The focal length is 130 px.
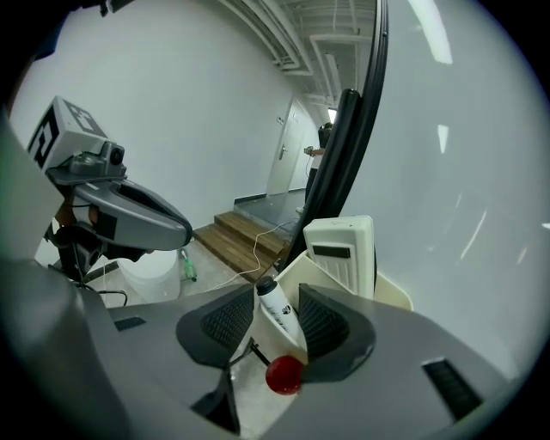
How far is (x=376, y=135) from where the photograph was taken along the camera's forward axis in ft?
0.323

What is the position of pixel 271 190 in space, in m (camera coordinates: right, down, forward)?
(-0.078, -0.658, 2.796)

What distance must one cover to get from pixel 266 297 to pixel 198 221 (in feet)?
5.517

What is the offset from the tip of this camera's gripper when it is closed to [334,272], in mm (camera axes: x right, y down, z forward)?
(57, -9, -6)

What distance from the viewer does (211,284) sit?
3.364 feet

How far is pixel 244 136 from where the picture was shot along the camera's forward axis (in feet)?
4.955

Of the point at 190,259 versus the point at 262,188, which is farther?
the point at 262,188

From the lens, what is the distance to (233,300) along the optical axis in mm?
79

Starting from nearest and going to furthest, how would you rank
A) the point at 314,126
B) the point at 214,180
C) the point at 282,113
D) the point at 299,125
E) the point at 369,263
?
the point at 369,263
the point at 214,180
the point at 282,113
the point at 299,125
the point at 314,126

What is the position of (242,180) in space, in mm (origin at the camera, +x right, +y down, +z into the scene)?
(-495, -599, 1892)

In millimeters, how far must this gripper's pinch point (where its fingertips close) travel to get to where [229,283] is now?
1197

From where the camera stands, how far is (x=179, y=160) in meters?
0.977

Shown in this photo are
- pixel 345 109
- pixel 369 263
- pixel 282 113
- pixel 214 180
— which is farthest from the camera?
pixel 282 113

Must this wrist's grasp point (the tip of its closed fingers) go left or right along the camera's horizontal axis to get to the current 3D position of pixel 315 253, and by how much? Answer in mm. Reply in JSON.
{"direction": "right", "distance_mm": 43}

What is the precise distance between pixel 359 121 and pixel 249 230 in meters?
1.572

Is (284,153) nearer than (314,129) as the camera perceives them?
Yes

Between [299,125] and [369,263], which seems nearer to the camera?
[369,263]

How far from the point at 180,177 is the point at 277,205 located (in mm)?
1648

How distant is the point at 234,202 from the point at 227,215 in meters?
0.254

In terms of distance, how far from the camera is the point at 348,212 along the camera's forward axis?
0.442 feet

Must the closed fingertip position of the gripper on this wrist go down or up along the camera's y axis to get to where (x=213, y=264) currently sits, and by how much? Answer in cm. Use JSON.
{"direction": "down", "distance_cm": 39.8}

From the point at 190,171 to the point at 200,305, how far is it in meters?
1.450

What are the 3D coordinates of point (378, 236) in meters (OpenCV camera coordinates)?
(0.107, 0.017, 0.115)

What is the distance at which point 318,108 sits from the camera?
2.627m

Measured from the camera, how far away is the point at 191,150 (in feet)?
3.401

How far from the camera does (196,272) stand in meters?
1.073

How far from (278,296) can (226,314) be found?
4.3 cm
